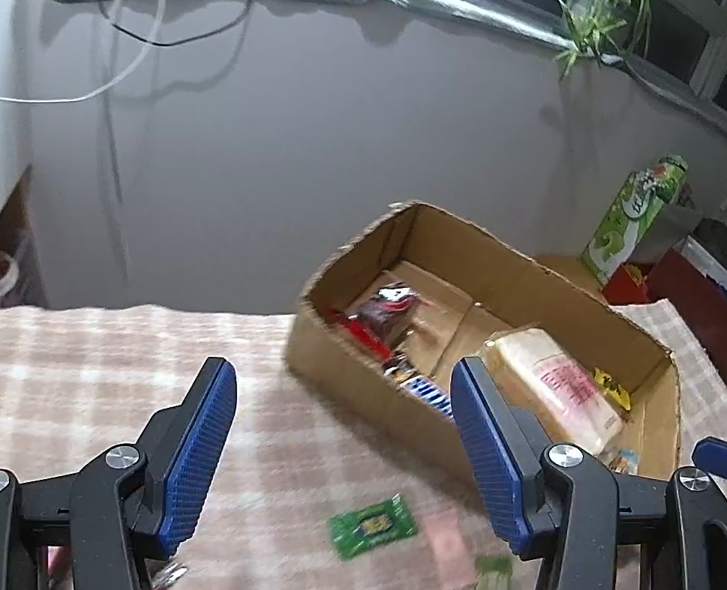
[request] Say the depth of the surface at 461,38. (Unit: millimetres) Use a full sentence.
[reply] Relative to the camera, the surface at 461,38 sits at a depth of 569 millimetres.
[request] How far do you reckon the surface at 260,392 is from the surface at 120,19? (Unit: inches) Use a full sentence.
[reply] Between the surface at 260,392 and the surface at 120,19, the distance is 19.4 inches.
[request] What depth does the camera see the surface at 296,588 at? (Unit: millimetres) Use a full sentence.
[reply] The camera sees the surface at 296,588 at a depth of 196 millimetres.
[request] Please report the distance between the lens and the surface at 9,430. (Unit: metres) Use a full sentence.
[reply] The camera is separated from the surface at 9,430 by 0.195 metres.
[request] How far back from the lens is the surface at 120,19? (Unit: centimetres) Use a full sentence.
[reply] The surface at 120,19 appears at a camera distance of 43.9 centimetres.
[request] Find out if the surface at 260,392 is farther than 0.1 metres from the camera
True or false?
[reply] true
